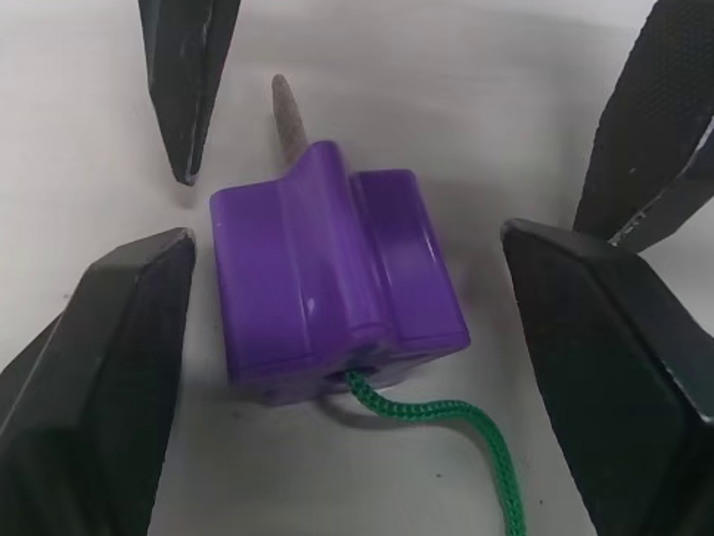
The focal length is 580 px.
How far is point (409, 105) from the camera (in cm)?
12.2
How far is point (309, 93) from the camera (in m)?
0.120
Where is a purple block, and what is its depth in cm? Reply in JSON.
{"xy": [335, 284], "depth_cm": 7.3}
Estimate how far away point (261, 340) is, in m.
0.075
